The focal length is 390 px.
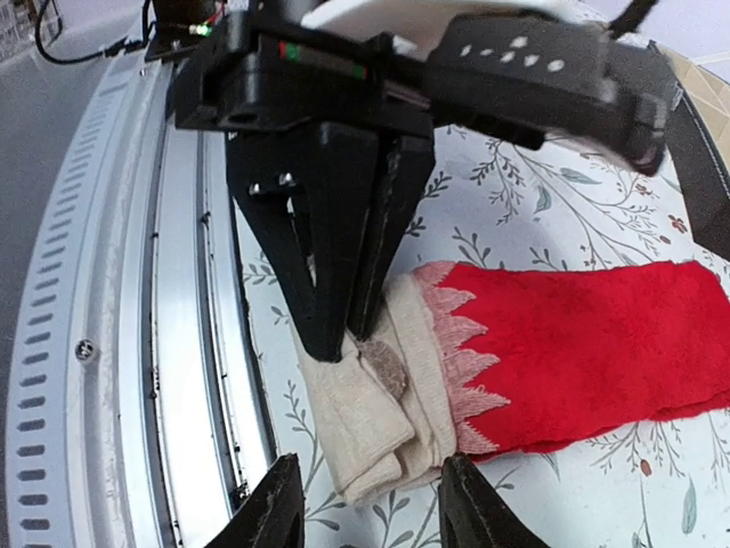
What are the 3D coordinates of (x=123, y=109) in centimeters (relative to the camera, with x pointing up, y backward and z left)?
(13.2, -25.4, 19.7)

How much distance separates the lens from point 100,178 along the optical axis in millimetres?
206

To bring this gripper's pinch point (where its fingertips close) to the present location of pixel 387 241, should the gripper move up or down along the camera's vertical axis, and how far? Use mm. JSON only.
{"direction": "up", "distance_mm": 62}

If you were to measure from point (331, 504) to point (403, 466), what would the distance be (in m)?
0.031

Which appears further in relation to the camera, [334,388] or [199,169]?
[199,169]

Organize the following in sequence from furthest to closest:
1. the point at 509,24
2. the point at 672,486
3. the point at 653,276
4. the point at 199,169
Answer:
the point at 199,169 → the point at 653,276 → the point at 672,486 → the point at 509,24

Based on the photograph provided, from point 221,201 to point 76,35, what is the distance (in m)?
0.528

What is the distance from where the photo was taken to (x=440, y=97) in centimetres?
7.8

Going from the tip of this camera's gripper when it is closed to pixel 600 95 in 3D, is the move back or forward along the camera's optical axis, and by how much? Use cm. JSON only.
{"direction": "back", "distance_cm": 4.3}

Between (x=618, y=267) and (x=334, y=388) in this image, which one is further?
(x=618, y=267)

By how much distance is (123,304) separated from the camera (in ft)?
0.517

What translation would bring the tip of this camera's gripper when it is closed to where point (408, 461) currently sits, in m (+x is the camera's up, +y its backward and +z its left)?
(-0.008, -0.020, -0.012)

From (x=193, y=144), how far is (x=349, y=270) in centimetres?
17.3

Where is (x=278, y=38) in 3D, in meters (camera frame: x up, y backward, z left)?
(0.060, -0.086, 0.023)

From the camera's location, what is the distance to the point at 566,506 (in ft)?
0.382

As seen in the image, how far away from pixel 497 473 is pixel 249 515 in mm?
98

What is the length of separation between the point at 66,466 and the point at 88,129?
25.1 centimetres

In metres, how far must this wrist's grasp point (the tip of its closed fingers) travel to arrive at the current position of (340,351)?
0.047

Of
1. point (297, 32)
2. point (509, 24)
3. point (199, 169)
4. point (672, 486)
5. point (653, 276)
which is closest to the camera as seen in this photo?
point (509, 24)

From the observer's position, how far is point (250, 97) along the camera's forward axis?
0.083 metres

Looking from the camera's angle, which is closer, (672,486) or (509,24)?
(509,24)

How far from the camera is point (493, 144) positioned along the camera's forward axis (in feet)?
0.783

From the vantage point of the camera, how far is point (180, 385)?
14.0cm

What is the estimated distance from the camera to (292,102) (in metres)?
0.089

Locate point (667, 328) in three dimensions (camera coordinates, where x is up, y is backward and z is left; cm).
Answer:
(-2.7, -14.6, -14.4)

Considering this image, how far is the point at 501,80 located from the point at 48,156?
318 mm

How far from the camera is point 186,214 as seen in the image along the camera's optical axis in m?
0.192
